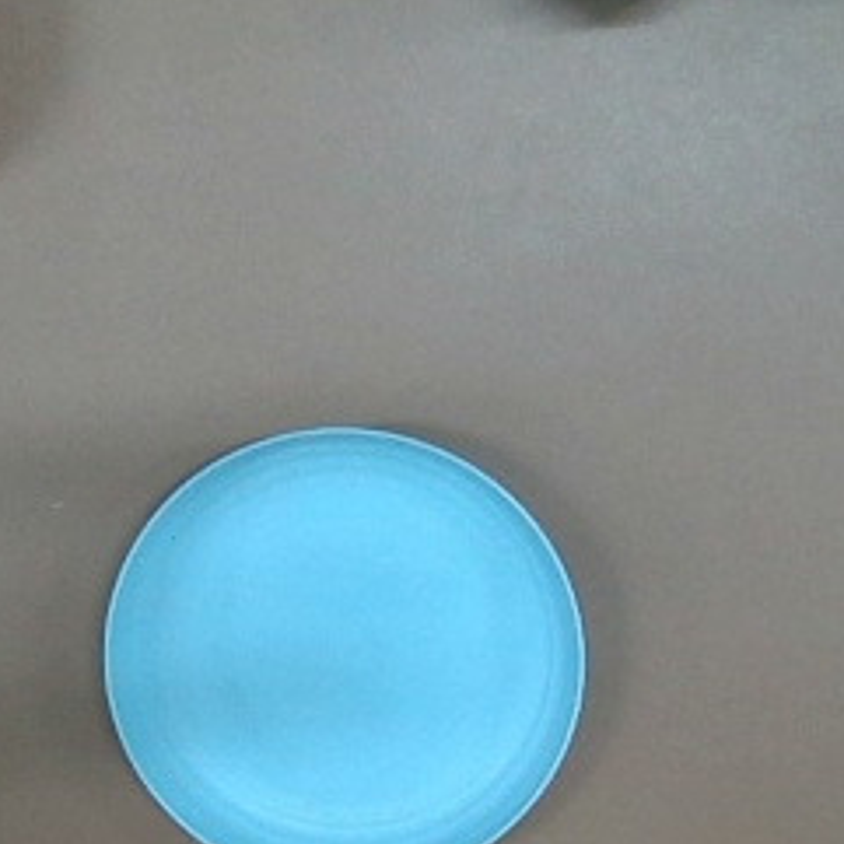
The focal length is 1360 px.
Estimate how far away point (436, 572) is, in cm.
58.0
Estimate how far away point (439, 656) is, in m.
0.59
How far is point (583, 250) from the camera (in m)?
0.55
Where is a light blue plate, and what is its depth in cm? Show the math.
Position in the image: (344, 625)
Endpoints: (106, 658), (583, 658)
Size in the image = 583 - 106 = 477 px
Physical size ≈ 20.3 cm
Distance = focal length · physical size / size in the image = 1360 · 20.3 / 477 = 57.9 cm
